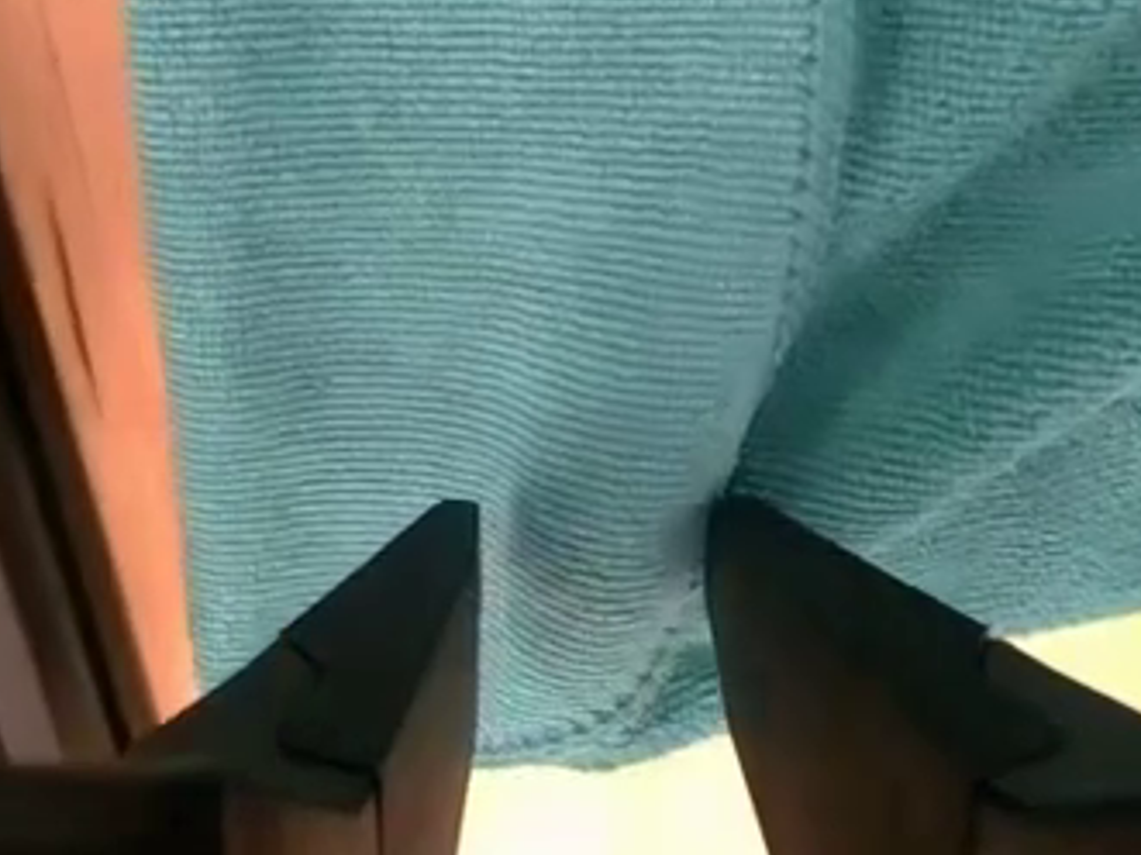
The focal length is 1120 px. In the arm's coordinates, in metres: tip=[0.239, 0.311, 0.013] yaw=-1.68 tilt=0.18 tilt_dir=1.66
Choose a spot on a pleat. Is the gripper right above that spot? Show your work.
Pleat: pixel (749, 436)
Going straight down, the gripper lands at: (613, 537)
Error right in the picture: about 0.013 m
Error up in the picture: about 0.010 m
Picture right, in the arm's axes = (cos(yaw), sin(yaw)) = (cos(-1.68), sin(-1.68)) = (-0.109, -0.994)
Picture up, in the arm's axes = (-sin(yaw), cos(yaw)) = (0.994, -0.109)
Move = error right * picture right + error up * picture up = 0.013 * (-0.109, -0.994) + 0.010 * (0.994, -0.109) = (0.009, -0.014) m
Target = tip + move = (0.239, 0.311) + (0.009, -0.014) = (0.248, 0.297) m
Distance to move = sqrt(0.009^2 + (-0.014)^2) = 0.017 m
Lined up (within 0.02 m)? 0.017 < 0.02, so yes
